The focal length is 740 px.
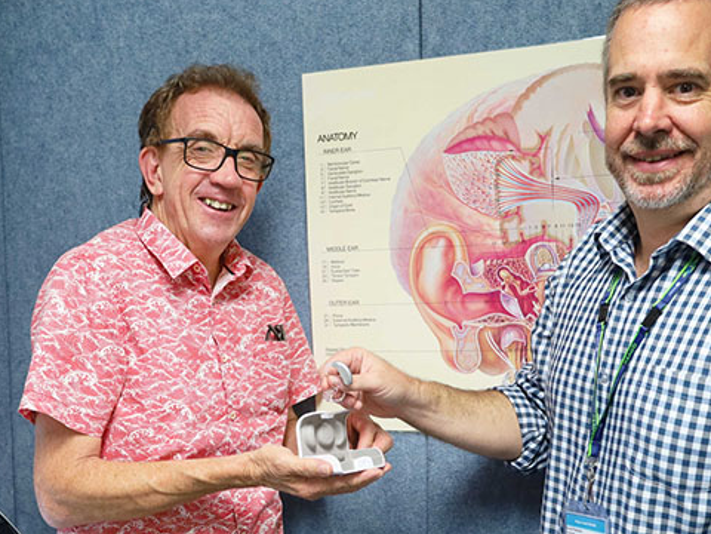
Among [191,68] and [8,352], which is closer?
[191,68]

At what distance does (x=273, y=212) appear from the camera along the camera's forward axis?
1553 millimetres

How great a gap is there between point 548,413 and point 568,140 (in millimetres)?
496

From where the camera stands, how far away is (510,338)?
1.40 metres

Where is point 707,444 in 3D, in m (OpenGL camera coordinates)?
(0.43, -0.22, -0.91)

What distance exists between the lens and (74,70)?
5.48 feet

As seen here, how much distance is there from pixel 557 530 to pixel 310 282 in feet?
2.22

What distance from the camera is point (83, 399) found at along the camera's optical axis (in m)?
1.12

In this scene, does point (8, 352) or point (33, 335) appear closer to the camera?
point (33, 335)

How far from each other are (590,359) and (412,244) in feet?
1.51

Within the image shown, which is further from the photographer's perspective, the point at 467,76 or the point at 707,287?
the point at 467,76

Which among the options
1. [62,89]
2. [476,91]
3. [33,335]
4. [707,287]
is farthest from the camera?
[62,89]

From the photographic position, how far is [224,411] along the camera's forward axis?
1.24 m

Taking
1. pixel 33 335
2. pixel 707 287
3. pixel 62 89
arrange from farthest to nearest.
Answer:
pixel 62 89 → pixel 33 335 → pixel 707 287

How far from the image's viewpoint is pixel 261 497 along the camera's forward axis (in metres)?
1.26

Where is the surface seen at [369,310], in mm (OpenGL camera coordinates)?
(28, -87, -1481)

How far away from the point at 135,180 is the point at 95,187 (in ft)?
0.34

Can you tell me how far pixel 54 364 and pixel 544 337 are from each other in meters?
0.79

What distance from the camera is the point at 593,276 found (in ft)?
3.85

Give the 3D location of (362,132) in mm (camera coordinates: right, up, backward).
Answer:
(13, 270, -1480)

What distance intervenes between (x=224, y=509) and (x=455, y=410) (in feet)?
1.36

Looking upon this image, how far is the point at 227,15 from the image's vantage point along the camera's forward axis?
5.11 ft

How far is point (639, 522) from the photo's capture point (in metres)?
0.97
